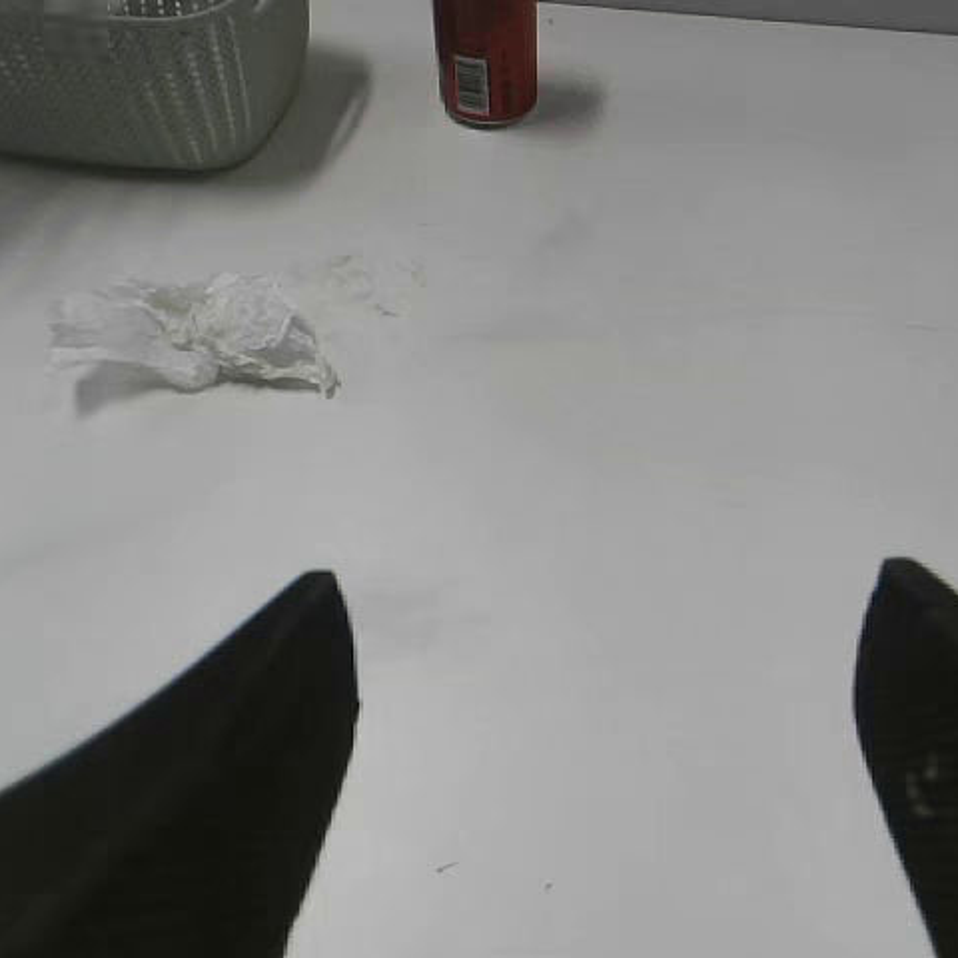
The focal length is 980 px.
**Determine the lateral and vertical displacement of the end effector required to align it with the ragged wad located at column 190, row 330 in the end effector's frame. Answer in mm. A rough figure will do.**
Left: 177 mm, down: 59 mm

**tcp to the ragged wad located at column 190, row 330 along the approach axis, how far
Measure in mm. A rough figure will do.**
313 mm

